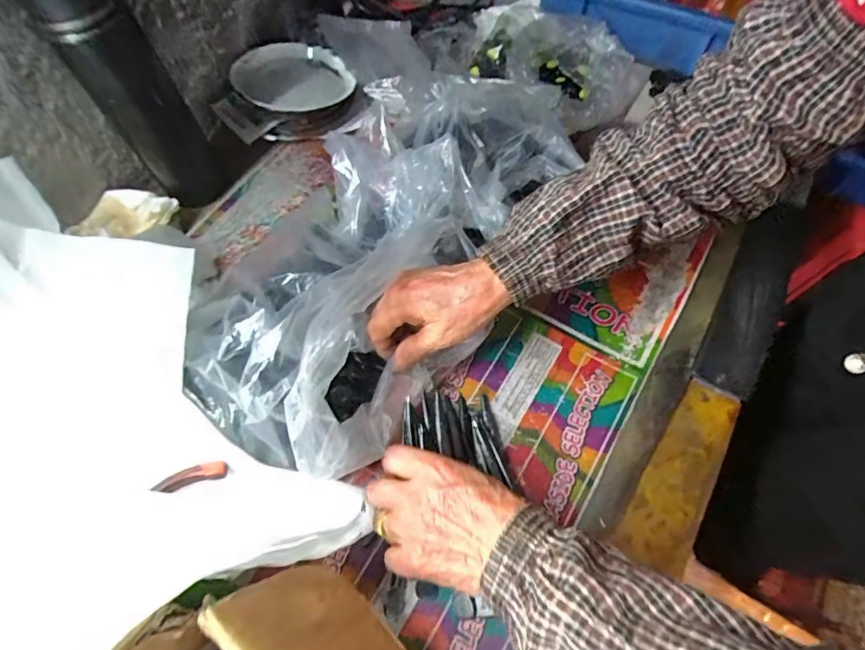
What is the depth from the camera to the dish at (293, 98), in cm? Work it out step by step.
Edge pixels: (212, 105), (352, 105)
Real size parallel to the image plane ≈ 16.4 cm
Apparent size = 352 − 212 = 140 px
Focal length ≈ 480 px
Depth = focal length × real size / apparent size = 480 × 16.4 / 140 = 56.2 cm
